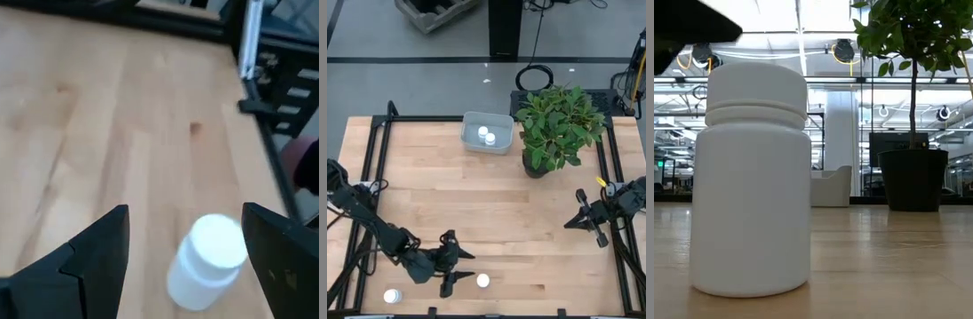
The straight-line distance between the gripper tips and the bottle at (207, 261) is 6.6 centimetres.
